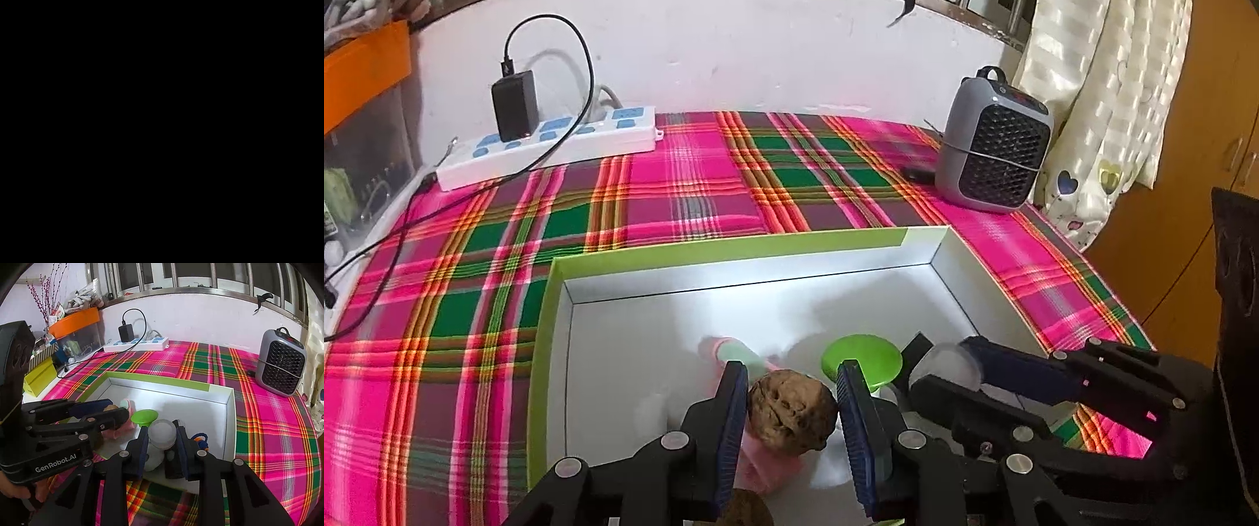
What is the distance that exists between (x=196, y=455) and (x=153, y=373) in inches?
9.13

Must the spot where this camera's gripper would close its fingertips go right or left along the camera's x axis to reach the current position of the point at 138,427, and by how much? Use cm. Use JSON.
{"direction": "left", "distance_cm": 3.4}

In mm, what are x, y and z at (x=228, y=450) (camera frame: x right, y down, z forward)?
(78, 60, 122)

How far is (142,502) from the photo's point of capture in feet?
0.33

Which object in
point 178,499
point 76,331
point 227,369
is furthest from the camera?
point 76,331

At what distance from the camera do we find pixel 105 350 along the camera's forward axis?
439 millimetres

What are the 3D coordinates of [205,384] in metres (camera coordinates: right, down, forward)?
(0.065, -0.022, 0.176)

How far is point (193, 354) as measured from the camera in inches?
13.59

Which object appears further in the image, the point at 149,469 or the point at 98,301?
the point at 98,301

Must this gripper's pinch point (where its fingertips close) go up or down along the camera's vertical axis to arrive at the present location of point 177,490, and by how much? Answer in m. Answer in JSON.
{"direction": "down", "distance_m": 0.063}

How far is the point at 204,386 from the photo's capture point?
180mm

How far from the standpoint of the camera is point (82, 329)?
0.40 meters

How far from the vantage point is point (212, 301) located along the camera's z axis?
0.30m

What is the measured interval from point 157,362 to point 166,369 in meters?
0.05

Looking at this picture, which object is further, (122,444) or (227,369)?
(227,369)

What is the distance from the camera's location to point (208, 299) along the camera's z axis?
0.30 m

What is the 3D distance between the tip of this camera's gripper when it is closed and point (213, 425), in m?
0.08

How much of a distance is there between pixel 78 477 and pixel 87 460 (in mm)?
16

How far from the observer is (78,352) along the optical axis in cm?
43.7

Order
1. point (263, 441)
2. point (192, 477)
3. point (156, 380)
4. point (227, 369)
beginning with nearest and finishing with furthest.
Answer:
point (192, 477)
point (263, 441)
point (156, 380)
point (227, 369)

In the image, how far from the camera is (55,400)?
0.400ft

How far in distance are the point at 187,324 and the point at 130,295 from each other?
273mm

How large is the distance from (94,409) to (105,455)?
0.210 feet

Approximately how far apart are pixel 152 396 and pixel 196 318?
35.2cm

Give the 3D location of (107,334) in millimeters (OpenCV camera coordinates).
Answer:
(-273, -329, 528)

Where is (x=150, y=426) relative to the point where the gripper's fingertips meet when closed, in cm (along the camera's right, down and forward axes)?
(-1.1, -1.0, -1.3)
